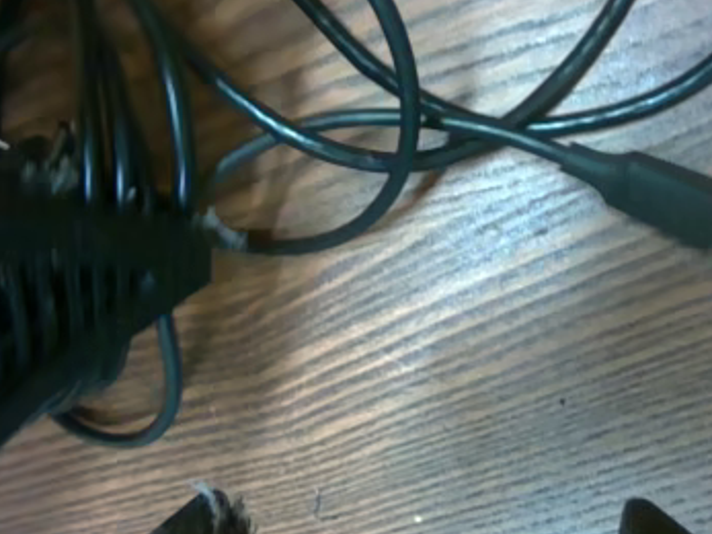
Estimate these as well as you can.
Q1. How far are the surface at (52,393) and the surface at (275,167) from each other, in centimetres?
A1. Roughly 7.8 cm.

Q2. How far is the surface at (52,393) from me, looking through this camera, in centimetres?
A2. The surface at (52,393) sits about 12.8 cm away.

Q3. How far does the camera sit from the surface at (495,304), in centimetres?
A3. Maybe 16.1 cm.

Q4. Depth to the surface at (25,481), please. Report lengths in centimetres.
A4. Depth: 21.8 cm.

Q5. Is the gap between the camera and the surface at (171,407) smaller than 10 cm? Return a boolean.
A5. False

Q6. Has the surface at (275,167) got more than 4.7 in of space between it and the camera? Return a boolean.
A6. True

